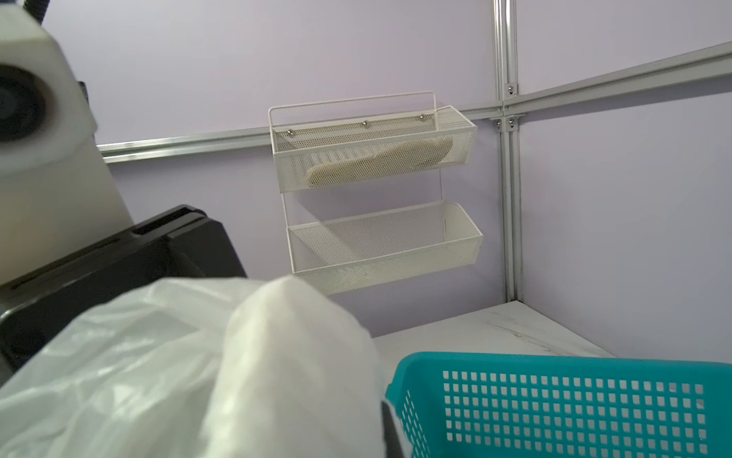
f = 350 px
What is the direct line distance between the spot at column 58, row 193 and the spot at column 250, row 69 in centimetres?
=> About 56.2 cm apart.
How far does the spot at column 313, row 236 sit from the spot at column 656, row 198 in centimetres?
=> Somewhere around 52.9 cm.
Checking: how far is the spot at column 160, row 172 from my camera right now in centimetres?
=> The spot at column 160, row 172 sits about 59.5 cm away.
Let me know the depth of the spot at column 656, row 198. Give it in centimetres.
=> I'd say 47.7 cm.
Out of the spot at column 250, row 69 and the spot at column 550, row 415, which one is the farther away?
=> The spot at column 250, row 69 sits farther back.
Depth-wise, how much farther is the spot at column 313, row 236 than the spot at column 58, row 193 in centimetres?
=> Depth difference is 54.3 cm.
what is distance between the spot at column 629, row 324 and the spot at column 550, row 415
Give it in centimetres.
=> Estimated: 26.4 cm.
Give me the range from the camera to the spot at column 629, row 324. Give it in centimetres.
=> Its depth is about 54.5 cm.
